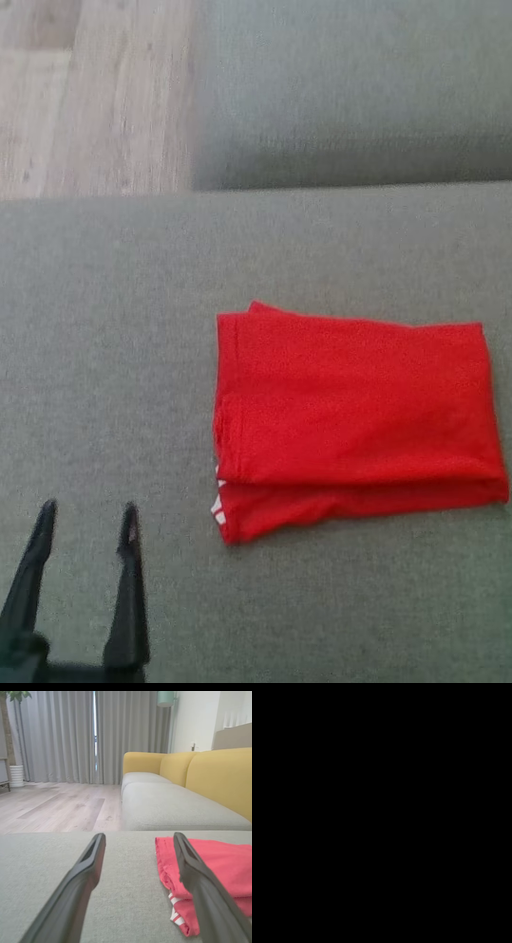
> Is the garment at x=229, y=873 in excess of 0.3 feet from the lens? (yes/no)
Yes.
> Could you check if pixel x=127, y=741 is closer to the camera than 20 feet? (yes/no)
Yes.
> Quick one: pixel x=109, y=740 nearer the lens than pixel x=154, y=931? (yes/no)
No.
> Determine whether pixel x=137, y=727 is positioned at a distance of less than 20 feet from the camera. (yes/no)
Yes.
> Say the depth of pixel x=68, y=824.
About 5.0 feet.
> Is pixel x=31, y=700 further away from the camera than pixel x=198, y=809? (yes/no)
Yes.
